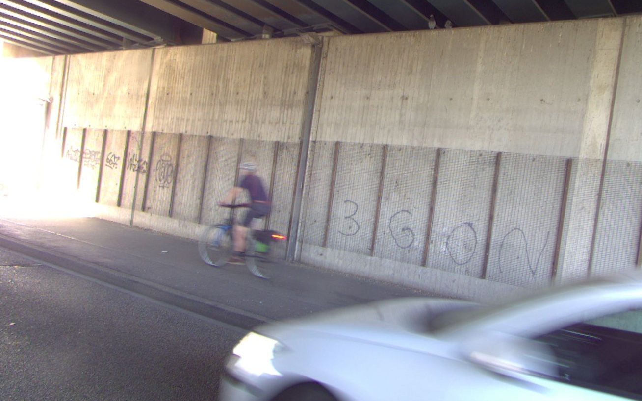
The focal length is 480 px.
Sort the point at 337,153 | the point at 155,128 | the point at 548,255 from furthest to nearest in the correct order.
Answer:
1. the point at 155,128
2. the point at 337,153
3. the point at 548,255

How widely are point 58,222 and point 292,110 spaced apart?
673 cm

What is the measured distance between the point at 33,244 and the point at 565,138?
919 centimetres

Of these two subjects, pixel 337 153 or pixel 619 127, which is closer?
pixel 619 127

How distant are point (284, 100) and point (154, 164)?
4404mm

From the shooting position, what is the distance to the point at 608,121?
6869mm

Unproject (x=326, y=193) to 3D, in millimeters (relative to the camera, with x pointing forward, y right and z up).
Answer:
(9636, 119, 133)

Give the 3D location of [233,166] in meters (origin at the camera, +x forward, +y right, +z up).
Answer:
(11.15, -1.95, 0.73)

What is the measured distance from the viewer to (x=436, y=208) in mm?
8239

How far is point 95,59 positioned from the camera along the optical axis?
580 inches

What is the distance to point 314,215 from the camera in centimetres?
974

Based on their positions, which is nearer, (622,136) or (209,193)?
(622,136)

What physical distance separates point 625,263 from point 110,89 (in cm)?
1332

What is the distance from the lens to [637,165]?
656 centimetres

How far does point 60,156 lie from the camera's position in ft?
50.4

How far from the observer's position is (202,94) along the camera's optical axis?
1192 centimetres

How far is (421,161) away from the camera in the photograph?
27.9ft

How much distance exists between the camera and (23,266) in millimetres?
7789

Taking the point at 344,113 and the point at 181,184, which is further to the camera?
the point at 181,184

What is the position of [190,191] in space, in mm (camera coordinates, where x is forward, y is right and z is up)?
(11900, -3112, 195)

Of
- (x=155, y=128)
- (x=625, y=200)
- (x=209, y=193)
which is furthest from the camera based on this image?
(x=155, y=128)

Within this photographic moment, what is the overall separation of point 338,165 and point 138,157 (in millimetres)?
6372

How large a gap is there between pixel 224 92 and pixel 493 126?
638 centimetres
